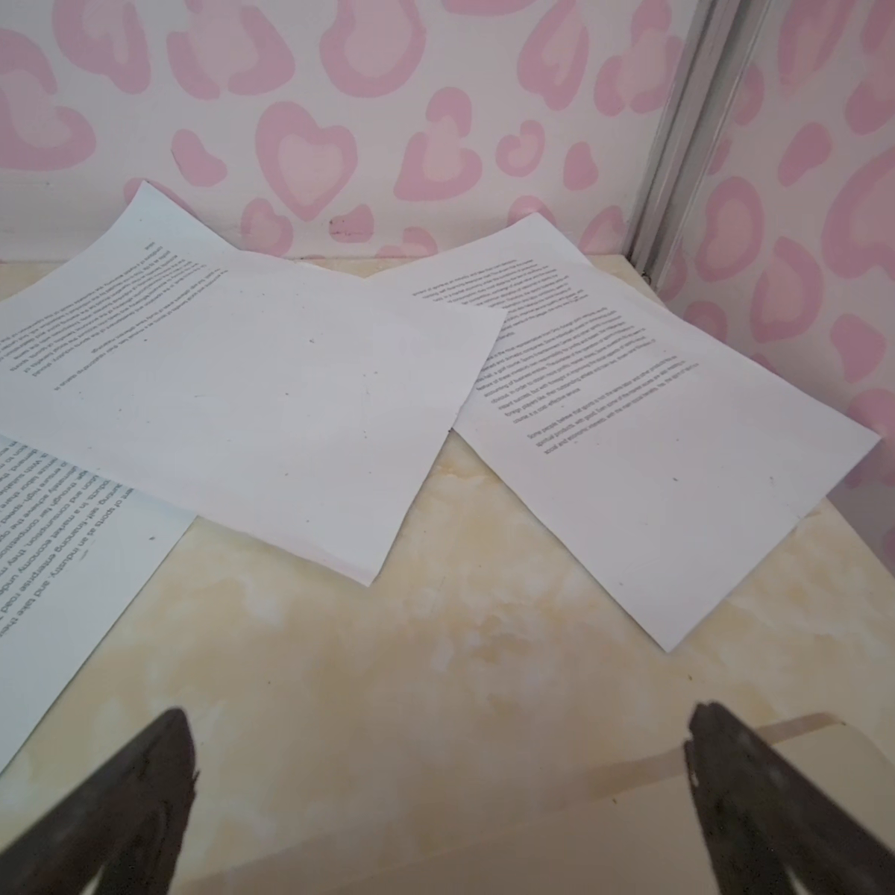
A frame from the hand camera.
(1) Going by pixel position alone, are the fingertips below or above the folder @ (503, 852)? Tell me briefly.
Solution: The fingertips appear above the folder @ (503, 852) in the image.
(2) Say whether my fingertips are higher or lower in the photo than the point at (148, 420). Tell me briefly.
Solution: The fingertips are lower in the photo.
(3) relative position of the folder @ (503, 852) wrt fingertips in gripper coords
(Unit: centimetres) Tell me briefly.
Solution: 2.0 centimetres right, 8.3 centimetres down and 2.3 centimetres forward to reach the folder @ (503, 852).
